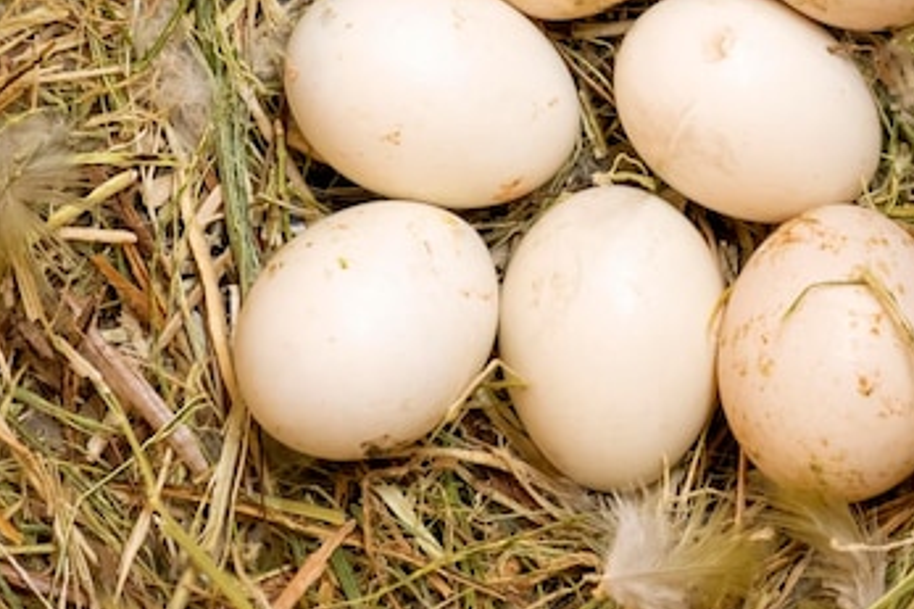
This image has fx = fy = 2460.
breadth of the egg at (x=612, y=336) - 4 cm
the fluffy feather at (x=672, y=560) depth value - 46 cm
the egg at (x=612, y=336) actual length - 6 cm
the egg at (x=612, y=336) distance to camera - 47 cm
